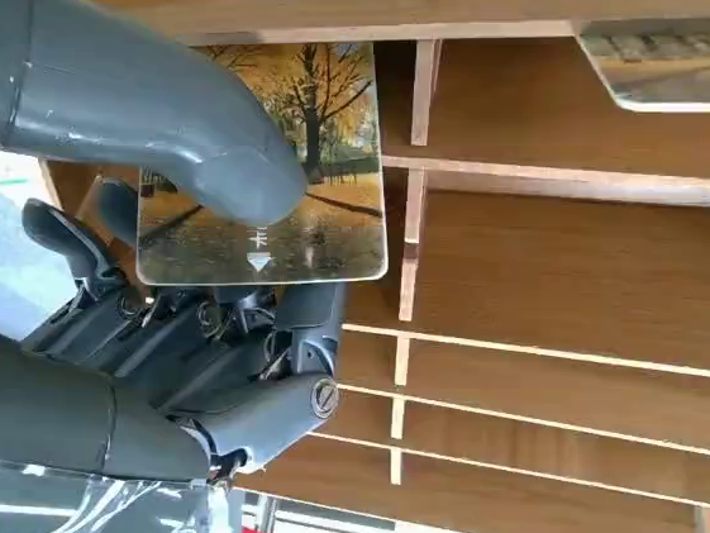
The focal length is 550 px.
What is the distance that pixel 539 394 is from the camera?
0.644 ft

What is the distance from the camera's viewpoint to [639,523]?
22.0 cm

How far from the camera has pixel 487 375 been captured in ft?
0.659

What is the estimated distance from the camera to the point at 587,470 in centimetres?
20.7

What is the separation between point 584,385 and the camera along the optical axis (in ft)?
0.649

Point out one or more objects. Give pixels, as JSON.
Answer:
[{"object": "card", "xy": [314, 194]}]
